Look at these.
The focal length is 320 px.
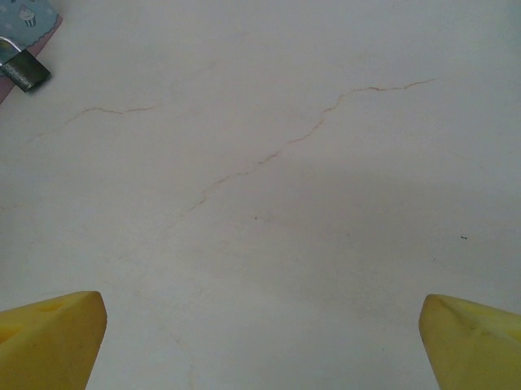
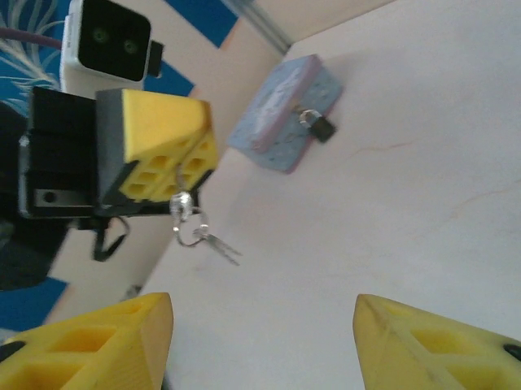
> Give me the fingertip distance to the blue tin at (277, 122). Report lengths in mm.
397 millimeters
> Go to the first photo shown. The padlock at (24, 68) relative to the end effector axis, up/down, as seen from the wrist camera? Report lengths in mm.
up 44 millimeters
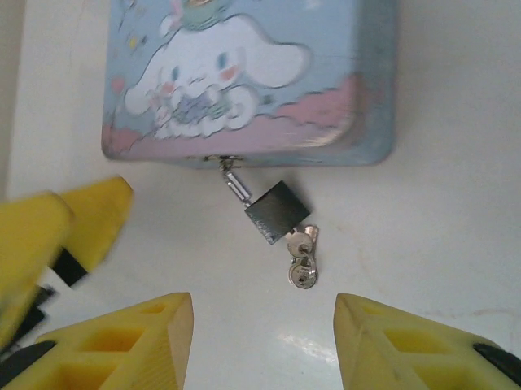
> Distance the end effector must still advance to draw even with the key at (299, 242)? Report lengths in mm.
101 millimeters
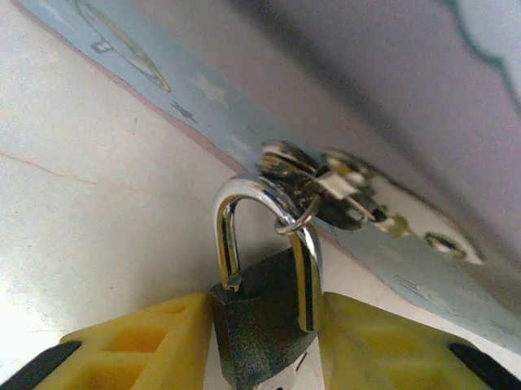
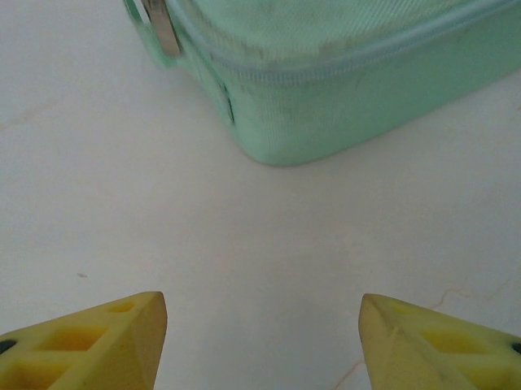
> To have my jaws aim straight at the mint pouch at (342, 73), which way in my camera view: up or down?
up
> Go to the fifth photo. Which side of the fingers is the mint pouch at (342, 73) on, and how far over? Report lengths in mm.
right 29 millimeters
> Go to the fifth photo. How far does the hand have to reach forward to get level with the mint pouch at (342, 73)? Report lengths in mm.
57 millimeters
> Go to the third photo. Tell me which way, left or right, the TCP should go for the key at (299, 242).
right
